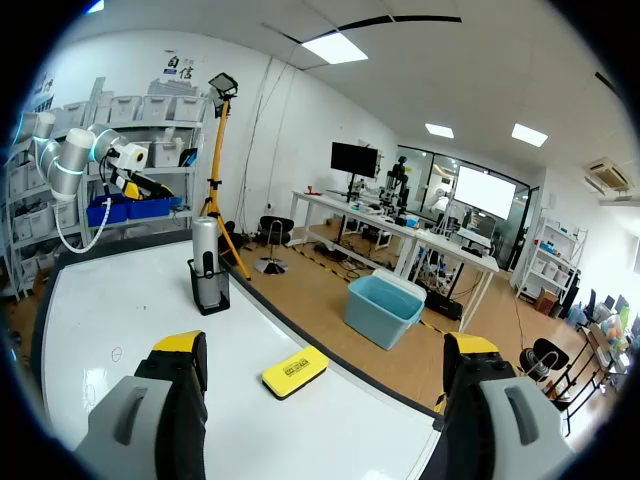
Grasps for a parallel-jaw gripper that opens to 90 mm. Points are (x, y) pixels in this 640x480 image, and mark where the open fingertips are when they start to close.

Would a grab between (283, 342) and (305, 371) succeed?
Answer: No

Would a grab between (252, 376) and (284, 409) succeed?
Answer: No

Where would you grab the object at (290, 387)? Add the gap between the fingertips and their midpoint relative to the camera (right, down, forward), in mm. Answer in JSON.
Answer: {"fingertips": [[285, 355], [313, 394]], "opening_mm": 89, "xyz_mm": [-43, 210, 295]}

